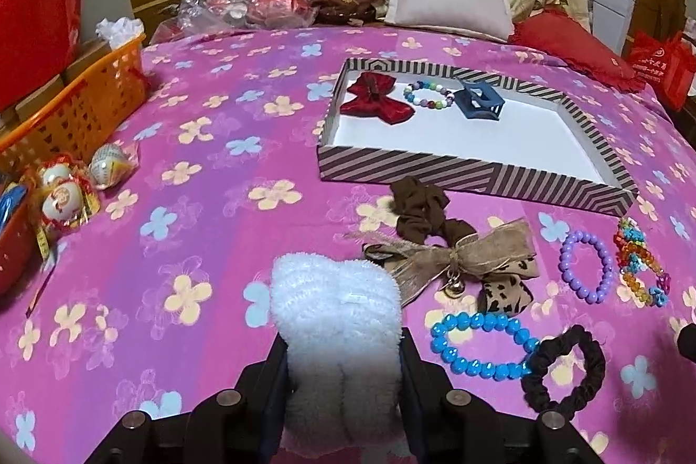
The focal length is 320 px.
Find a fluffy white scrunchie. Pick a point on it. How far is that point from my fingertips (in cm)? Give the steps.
Where the fingertips would meet: at (344, 338), depth ≈ 13.1 cm
Fluffy white scrunchie: at (337, 315), depth ≈ 10.4 cm
Forward = object depth − fingertip depth = 10.4 − 13.1 = -2.7 cm
Right of the fingertips ≈ -0.2 cm
Down from the fingertips ≈ -1.5 cm
Total distance = √(forward² + right² + down²) = √((-2.7)² + (-0.2)² + (-1.5)²) = 3.1 cm
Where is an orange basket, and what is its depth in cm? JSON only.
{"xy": [89, 108], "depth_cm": 30.1}
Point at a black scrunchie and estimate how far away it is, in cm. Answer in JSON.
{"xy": [547, 352], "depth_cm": 16.1}
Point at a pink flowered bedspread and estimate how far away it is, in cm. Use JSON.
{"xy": [150, 317], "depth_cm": 19.8}
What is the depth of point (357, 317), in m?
0.105
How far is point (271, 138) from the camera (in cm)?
32.0
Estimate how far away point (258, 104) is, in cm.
35.5
